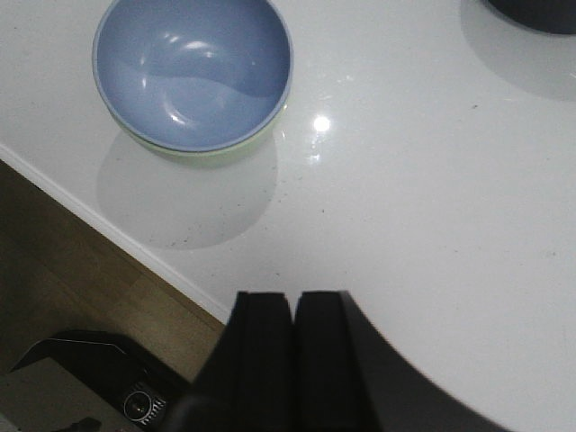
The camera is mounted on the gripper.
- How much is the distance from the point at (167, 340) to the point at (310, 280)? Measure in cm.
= 77.1
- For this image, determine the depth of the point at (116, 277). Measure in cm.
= 104.8
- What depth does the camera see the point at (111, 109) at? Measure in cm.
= 29.5
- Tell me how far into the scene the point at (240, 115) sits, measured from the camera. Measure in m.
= 0.349
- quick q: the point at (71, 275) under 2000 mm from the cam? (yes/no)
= Yes.
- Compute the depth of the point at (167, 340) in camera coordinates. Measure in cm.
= 100.0
